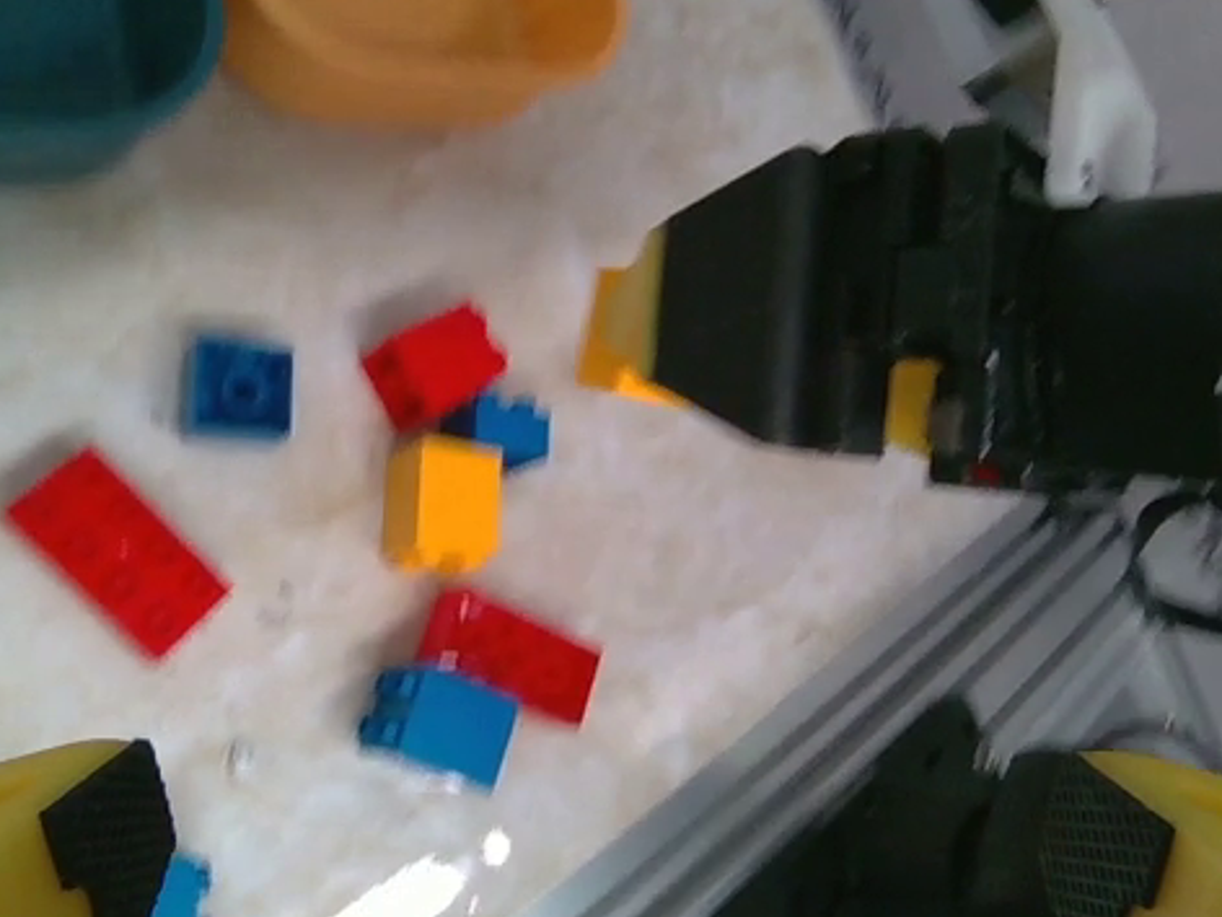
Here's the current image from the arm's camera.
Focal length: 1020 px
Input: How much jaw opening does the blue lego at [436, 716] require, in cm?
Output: 3.0cm or so.
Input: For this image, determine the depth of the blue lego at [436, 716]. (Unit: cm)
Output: 33.6cm from the camera.
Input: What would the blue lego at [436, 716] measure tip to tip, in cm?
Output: Probably 4.7cm.
